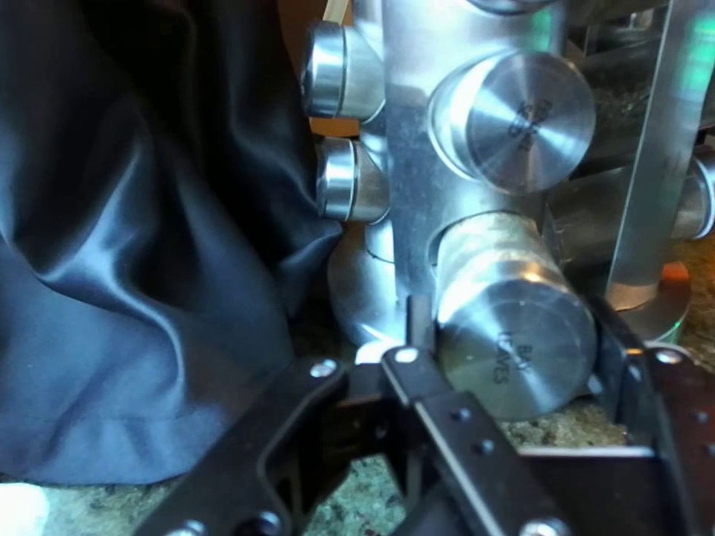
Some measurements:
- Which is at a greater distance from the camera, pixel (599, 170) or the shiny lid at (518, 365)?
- Pixel (599, 170)
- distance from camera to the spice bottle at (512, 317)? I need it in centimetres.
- 14 cm
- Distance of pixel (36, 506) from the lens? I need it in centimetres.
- 21 cm
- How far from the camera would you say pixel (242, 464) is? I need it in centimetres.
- 9 cm
